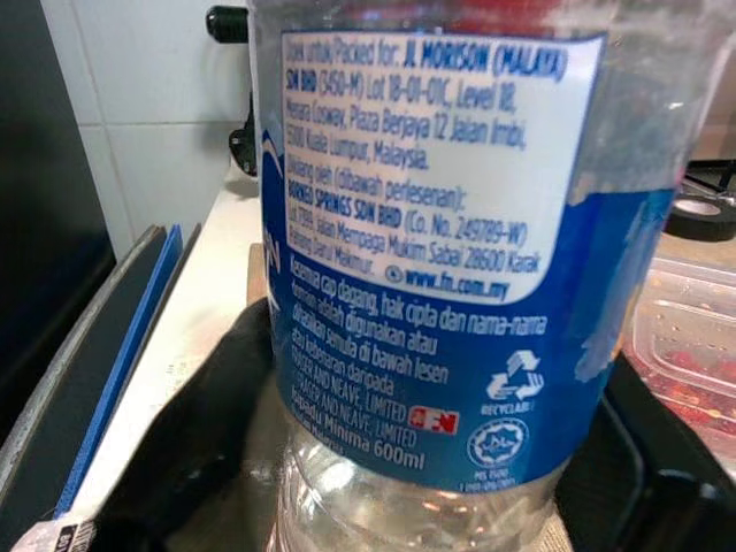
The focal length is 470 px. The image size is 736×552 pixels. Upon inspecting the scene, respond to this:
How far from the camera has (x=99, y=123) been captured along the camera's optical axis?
49.2cm

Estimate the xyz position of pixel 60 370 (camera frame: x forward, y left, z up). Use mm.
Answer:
(307, 207, -64)

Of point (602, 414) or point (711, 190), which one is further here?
point (711, 190)

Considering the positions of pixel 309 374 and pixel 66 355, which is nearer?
pixel 309 374

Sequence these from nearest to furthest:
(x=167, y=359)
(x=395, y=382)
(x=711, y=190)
(x=395, y=382) → (x=167, y=359) → (x=711, y=190)

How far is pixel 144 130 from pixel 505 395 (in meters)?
0.55

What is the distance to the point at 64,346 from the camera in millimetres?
334

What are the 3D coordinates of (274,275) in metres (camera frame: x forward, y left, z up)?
(0.064, 0.013, 0.000)

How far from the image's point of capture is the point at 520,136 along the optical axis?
1.85 inches

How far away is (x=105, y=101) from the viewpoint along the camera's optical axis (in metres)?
0.48

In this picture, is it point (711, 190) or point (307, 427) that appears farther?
point (711, 190)

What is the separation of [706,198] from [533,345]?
1.721 feet

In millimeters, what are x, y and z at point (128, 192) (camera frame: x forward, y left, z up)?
(534, 280, 95)

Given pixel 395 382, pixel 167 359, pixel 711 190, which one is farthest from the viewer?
pixel 711 190

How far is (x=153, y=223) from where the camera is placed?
1.824 ft

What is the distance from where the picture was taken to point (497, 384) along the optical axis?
5.5cm

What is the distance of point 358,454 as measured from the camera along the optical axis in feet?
0.20

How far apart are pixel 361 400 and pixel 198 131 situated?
1.704ft

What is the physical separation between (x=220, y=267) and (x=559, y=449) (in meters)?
0.31

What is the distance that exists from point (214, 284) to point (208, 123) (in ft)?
0.86

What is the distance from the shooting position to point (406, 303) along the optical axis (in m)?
0.05

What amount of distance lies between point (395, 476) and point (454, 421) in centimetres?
1.2

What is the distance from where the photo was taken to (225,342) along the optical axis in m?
0.07
